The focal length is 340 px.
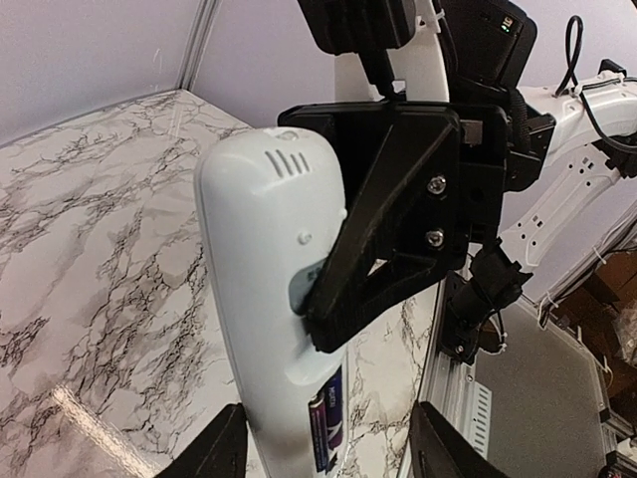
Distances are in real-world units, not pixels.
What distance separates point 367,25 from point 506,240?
0.414 meters

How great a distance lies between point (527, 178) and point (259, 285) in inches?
8.53

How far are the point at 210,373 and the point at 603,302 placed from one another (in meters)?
2.362

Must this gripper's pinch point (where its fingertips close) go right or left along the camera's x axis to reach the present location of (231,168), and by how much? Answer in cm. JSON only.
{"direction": "left", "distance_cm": 1.9}

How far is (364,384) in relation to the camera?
36.2cm

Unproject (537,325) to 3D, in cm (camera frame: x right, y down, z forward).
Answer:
(47.2, 17.5, 62.8)

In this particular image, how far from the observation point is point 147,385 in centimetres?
26.0

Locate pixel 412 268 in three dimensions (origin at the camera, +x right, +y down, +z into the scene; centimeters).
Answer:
(3.1, 0.8, 11.6)

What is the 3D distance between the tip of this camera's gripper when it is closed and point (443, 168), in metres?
0.086

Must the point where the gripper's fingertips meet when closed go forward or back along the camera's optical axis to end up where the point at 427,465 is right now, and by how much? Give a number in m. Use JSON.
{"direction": "back", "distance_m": 0.017}

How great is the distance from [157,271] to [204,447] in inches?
12.87

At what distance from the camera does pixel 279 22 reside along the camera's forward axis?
23.45 inches

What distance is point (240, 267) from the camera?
6.9 cm

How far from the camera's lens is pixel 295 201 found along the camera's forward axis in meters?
0.071

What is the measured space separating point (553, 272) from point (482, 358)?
0.335 meters

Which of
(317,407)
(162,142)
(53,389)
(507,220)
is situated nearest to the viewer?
(317,407)

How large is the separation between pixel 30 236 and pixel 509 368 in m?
0.722

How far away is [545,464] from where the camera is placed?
36.5 cm

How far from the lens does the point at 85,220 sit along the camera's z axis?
13.60 inches

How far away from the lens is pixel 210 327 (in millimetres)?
334

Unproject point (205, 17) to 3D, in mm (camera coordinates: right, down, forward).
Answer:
(-275, -527, 620)

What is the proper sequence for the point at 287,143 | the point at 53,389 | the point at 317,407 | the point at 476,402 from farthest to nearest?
the point at 476,402 > the point at 53,389 > the point at 317,407 > the point at 287,143

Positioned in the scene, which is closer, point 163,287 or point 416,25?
point 416,25

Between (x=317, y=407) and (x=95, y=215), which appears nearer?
(x=317, y=407)

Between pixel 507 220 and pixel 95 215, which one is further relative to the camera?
pixel 507 220

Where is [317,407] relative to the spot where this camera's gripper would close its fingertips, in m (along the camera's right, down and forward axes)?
(-0.003, -0.003, 0.003)

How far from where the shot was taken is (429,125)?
9.9 centimetres
